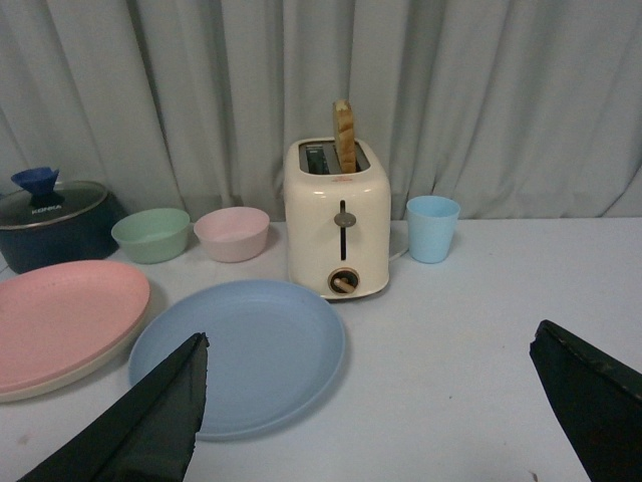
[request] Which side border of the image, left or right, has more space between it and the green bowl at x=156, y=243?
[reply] Right.
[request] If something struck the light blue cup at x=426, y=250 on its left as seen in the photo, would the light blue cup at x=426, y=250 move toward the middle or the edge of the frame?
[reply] The edge.
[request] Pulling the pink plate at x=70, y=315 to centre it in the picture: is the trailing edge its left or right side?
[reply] Left.
